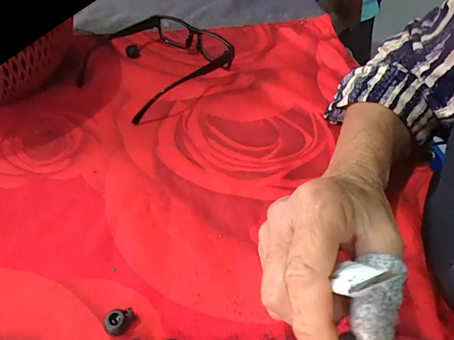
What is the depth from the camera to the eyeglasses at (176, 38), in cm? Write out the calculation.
Opposite edges: (77, 86), (234, 47)
Physical span across the view ≈ 19.2 cm
Span in the image = √((234 - 77)² + (86 - 47)²) = 162 px
Focal length ≈ 350 px
Depth = focal length × physical span / span in the image = 350 × 19.2 / 162 = 41.5 cm
